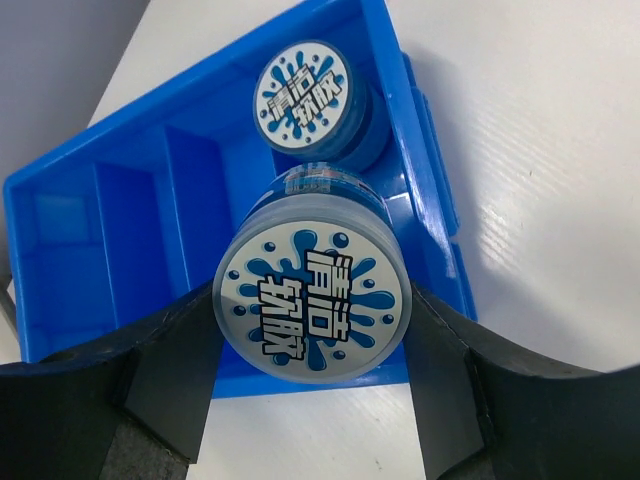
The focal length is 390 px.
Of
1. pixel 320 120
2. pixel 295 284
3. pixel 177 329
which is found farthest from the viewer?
pixel 320 120

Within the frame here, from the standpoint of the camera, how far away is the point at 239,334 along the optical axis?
0.128 m

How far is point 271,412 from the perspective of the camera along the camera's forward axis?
0.305 meters

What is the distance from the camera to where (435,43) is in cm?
25.8

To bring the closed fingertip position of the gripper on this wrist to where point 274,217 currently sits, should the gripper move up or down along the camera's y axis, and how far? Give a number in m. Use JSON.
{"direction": "up", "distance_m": 0.025}

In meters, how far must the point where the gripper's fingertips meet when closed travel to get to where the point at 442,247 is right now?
0.062

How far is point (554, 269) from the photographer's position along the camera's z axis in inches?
8.83

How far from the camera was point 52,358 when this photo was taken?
0.075 meters

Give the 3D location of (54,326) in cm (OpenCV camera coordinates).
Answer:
(-23.5, 7.7, 33.2)

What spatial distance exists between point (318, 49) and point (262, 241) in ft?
0.459

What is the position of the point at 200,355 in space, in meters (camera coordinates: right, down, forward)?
(-0.038, 0.035, 0.115)

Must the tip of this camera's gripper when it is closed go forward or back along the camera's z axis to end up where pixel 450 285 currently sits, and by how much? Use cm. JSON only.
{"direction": "forward", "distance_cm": 2.1}

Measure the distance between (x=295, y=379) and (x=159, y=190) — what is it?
281 millimetres

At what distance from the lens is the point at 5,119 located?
402 mm

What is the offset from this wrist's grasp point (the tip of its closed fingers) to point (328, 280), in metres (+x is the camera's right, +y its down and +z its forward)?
(0.006, -0.006, -0.031)

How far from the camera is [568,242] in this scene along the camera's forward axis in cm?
22.2

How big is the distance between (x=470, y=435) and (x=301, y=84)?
0.191 m

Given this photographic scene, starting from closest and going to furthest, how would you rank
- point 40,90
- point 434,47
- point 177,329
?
point 177,329 < point 434,47 < point 40,90

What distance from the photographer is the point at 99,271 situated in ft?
1.246

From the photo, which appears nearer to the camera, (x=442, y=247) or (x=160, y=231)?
(x=442, y=247)

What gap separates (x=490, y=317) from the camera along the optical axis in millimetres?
238

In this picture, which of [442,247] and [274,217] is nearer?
[274,217]

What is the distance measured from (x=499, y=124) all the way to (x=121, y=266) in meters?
0.296

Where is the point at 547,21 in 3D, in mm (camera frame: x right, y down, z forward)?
(130, -128, 230)

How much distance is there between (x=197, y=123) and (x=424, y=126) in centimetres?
17.4

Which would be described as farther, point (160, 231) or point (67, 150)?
point (160, 231)

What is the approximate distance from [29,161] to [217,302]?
0.453 metres
